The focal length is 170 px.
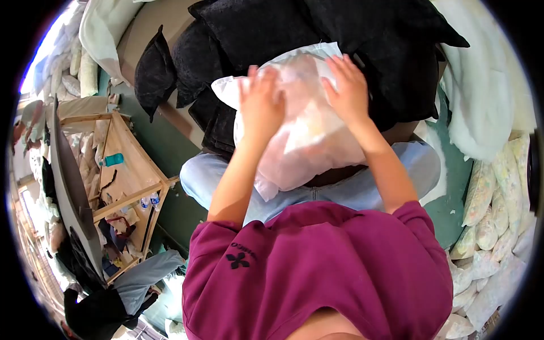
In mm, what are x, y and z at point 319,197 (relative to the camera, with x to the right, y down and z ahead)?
(133, 74, 512)

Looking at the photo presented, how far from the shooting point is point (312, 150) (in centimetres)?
40.6

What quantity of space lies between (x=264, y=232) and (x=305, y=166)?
193 mm

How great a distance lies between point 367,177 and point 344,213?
0.151 m

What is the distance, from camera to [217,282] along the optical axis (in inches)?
7.98

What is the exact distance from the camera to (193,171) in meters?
0.486

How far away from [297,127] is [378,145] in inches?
7.23

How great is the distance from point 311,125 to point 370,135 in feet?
0.441

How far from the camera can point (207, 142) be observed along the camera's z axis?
0.552 metres

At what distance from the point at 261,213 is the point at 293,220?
0.384ft

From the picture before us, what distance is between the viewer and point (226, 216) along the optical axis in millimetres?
336

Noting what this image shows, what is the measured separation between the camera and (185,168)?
1.650ft

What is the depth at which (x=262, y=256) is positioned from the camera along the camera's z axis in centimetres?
28.3

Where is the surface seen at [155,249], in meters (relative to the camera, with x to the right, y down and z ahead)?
(-1.281, 0.812, 1.385)

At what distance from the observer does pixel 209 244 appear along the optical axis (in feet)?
0.916

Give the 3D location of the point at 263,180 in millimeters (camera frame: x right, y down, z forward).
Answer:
(-34, 21, 486)

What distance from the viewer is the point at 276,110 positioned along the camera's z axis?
298mm
